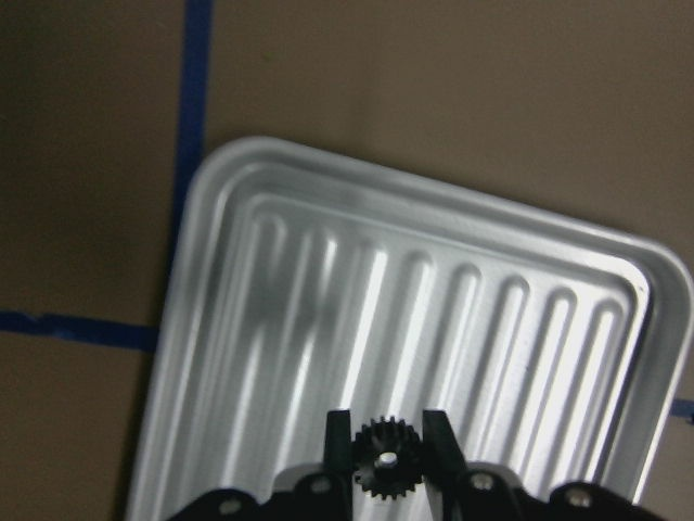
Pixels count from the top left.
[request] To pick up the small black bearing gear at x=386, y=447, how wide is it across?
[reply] 0.7 in
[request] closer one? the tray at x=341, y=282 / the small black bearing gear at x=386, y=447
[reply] the small black bearing gear
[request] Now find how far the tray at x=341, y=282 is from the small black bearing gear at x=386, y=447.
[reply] 3.0 in
